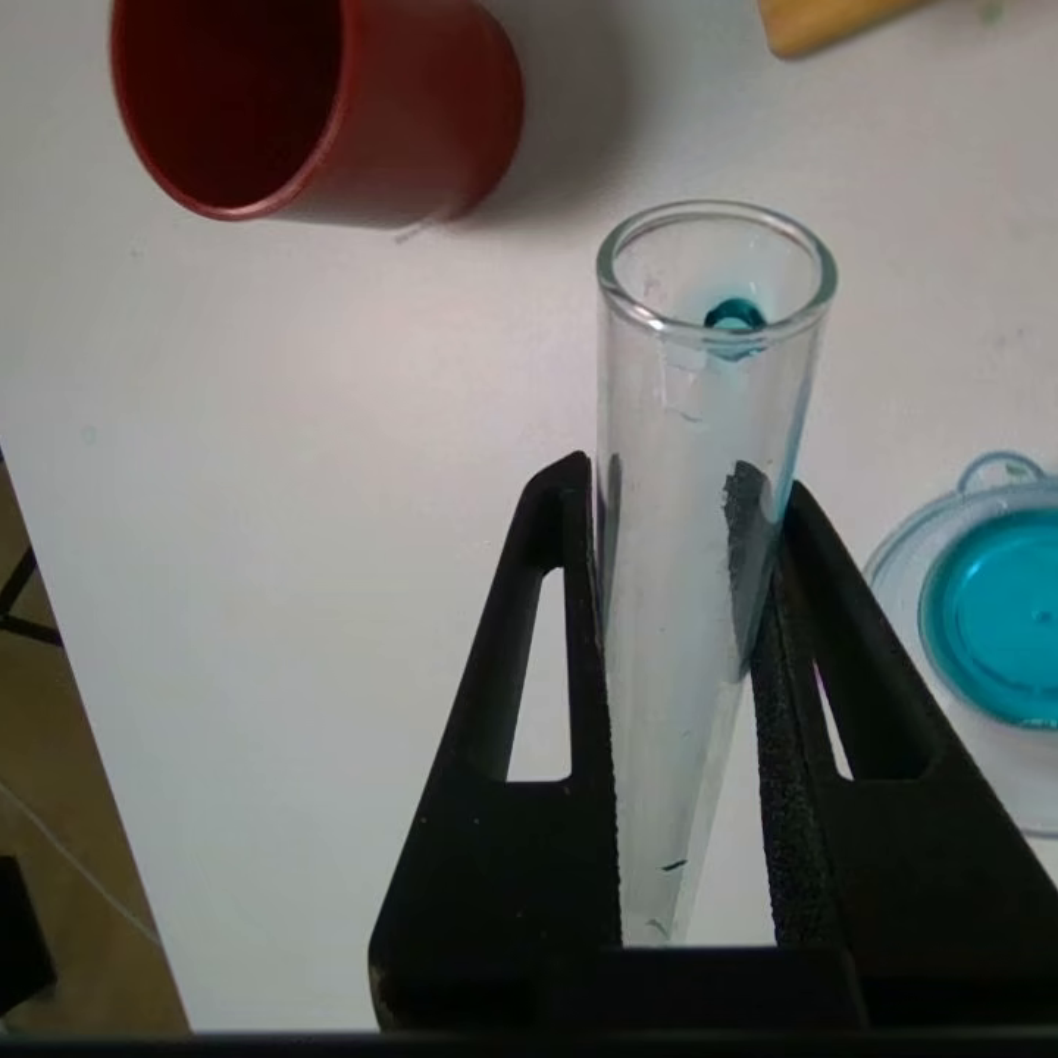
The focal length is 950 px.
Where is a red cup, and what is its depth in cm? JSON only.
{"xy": [332, 144], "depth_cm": 22.6}
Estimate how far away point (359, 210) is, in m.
0.263
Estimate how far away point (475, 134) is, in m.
0.279
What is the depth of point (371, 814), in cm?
38.7
